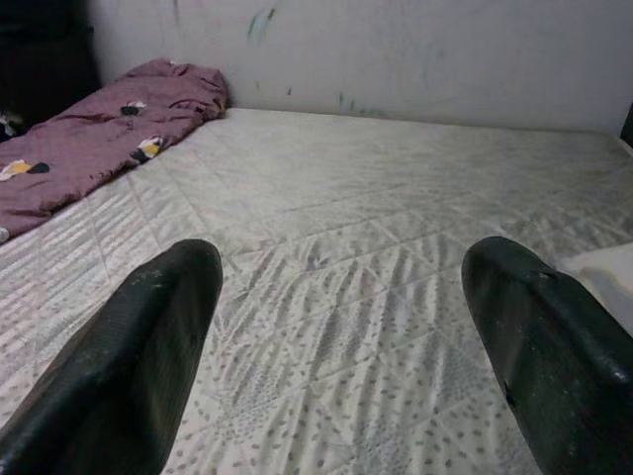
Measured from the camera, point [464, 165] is 99.3 cm away.
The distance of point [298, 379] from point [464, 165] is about 73.3 cm.
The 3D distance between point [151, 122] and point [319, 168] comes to 58.0 cm.
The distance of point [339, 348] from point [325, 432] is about 11.5 cm.
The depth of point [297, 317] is 56.2 cm.
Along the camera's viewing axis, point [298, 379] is 47.6 cm out.
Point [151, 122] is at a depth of 120.6 cm.
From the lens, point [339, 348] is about 51.4 cm away.
